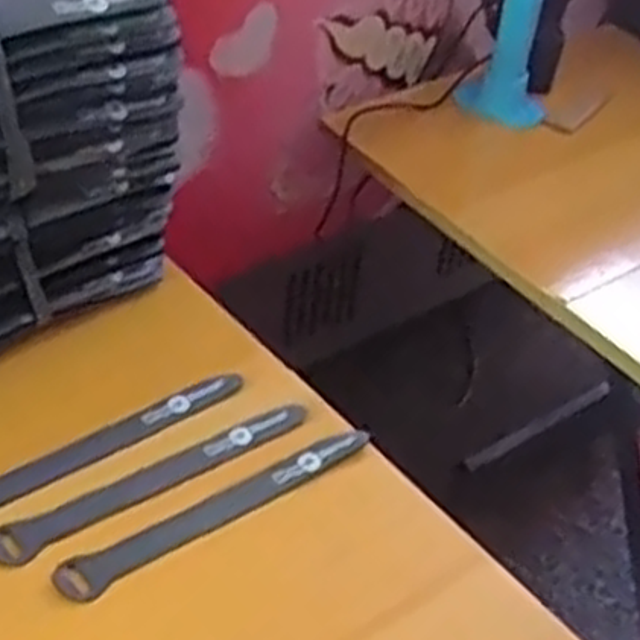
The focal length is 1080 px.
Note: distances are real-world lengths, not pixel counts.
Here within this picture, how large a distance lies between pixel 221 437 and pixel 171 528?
75mm

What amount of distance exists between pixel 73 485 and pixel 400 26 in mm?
602

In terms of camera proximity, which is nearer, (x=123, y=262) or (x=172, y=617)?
(x=172, y=617)

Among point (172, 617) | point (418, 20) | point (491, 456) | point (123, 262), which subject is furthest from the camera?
point (491, 456)

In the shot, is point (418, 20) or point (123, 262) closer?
point (123, 262)

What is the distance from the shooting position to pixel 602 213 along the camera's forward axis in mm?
1048

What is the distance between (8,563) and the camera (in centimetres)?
54.0

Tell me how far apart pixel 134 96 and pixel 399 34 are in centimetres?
45.2

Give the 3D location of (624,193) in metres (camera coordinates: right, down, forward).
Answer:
(0.289, -0.117, 1.055)

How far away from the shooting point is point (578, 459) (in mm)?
1338

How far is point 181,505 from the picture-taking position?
578 millimetres

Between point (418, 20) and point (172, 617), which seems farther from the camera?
point (418, 20)

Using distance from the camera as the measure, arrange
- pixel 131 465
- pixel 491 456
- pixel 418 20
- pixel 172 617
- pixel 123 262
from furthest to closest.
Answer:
pixel 491 456, pixel 418 20, pixel 123 262, pixel 131 465, pixel 172 617

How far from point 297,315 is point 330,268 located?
7.0 centimetres

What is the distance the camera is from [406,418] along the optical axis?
4.215 ft

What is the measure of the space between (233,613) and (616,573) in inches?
32.55

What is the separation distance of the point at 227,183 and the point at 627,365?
1.369 ft

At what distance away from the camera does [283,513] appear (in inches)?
23.06

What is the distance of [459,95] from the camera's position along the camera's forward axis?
3.502ft

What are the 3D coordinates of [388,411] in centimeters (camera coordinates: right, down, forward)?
(8.1, 10.9, 127.4)

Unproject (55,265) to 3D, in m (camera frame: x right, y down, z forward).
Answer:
(-0.160, -0.032, 0.655)

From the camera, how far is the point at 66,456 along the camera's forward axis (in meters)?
0.612

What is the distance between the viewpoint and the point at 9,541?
553 millimetres
